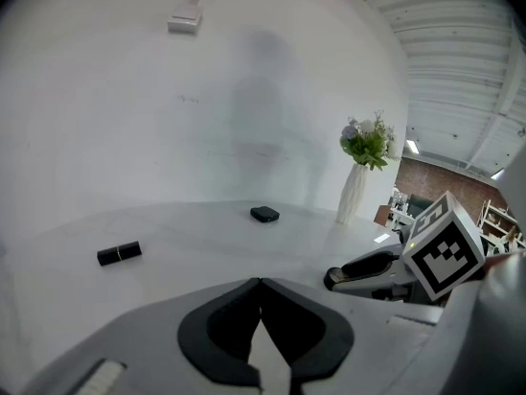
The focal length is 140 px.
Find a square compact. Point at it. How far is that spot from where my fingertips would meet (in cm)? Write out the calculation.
Where the fingertips would meet: pixel (269, 275), depth ≈ 11.0 cm
Square compact: pixel (264, 216), depth ≈ 39.3 cm
Forward = object depth − fingertip depth = 39.3 − 11.0 = 28.3 cm
Right of the fingertips ≈ 0.8 cm
Down from the fingertips ≈ -3.6 cm
Straight-line distance = √(forward² + right² + down²) = √(28.3² + 0.8² + (-3.6)²) = 28.5 cm
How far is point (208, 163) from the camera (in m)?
0.43
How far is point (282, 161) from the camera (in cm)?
54.1
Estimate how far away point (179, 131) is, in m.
0.36
